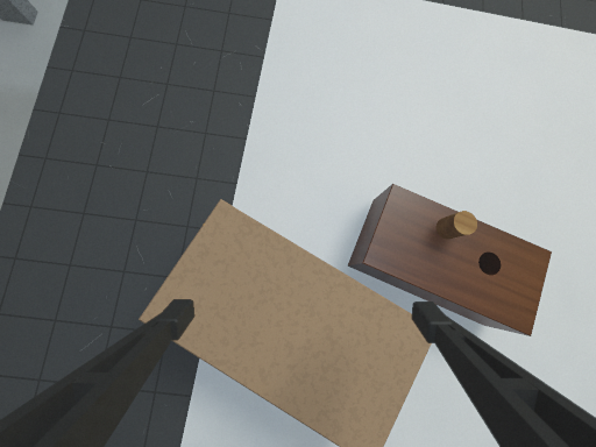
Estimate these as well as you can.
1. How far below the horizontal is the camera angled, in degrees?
79
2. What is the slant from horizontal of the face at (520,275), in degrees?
0
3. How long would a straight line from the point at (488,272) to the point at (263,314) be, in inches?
6
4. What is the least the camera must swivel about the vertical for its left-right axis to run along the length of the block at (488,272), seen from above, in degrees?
23
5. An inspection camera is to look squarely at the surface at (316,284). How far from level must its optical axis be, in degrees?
90
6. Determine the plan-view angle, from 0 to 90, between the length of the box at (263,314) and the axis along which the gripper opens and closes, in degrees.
30
